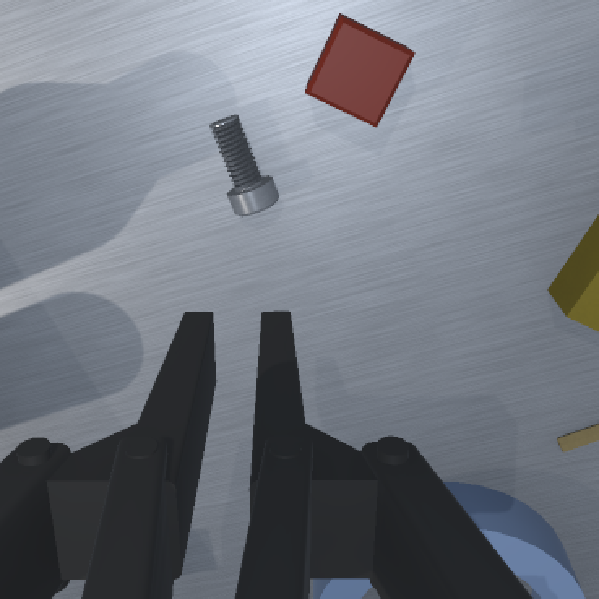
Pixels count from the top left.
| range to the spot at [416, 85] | 20.9 cm. |
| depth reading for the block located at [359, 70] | 18.6 cm. |
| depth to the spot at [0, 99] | 21.5 cm. |
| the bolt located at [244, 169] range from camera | 21.0 cm. |
